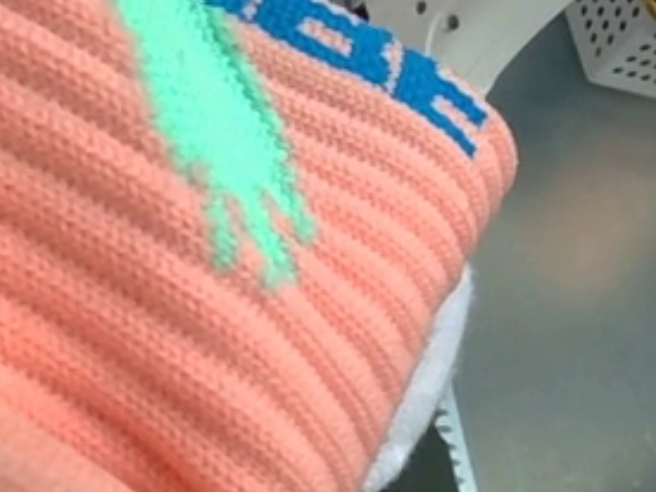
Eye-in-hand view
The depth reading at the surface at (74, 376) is 7.7cm.
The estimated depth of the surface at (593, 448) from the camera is 66.2cm.
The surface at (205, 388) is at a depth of 7.9cm.
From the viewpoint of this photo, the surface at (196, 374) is 7.9cm away.
